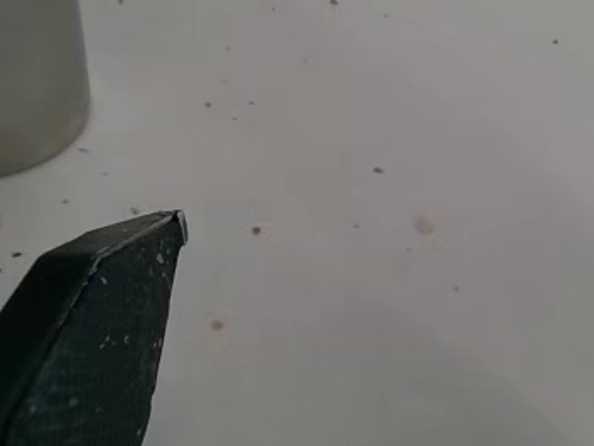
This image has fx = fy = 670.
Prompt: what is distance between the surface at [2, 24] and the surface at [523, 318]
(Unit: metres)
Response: 0.123 metres

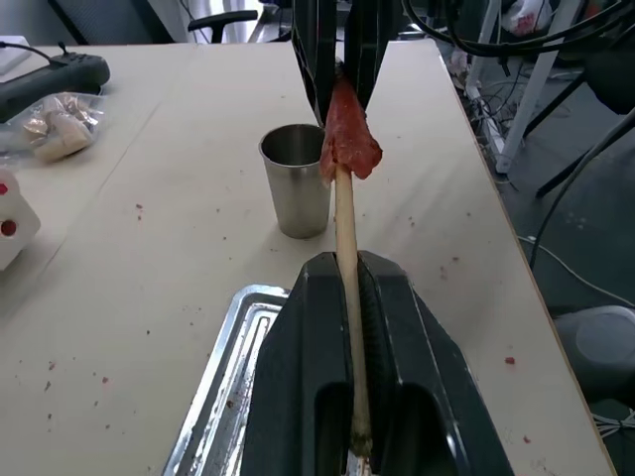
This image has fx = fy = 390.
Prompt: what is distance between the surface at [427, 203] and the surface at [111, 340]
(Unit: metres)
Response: 0.276 metres

